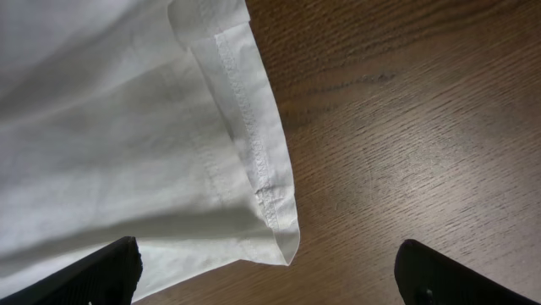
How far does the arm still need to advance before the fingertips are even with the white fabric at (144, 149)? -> 69 mm.
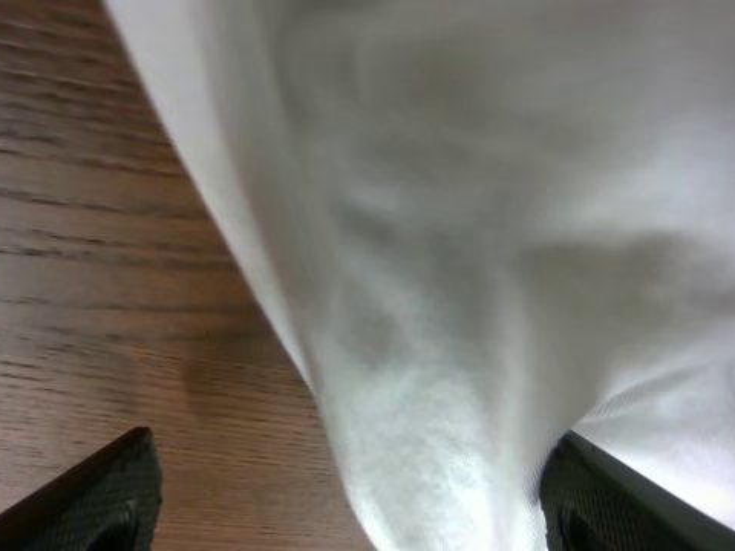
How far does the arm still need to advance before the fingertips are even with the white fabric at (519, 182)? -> 6 mm.
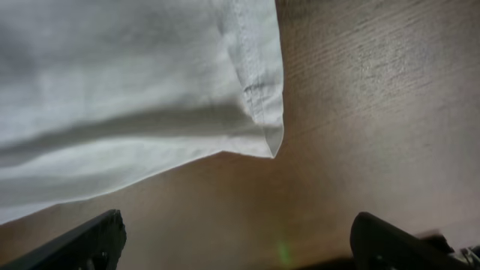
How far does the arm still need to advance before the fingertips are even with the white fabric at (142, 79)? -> 66 mm.
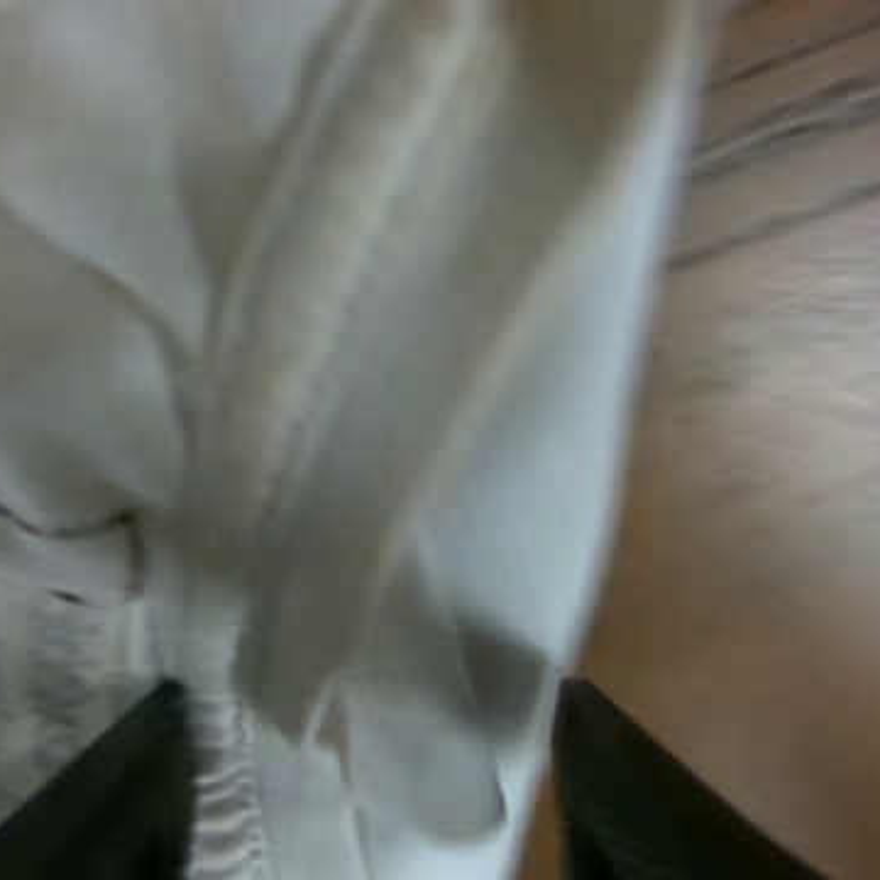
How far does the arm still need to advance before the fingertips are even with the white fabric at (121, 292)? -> 26 mm.
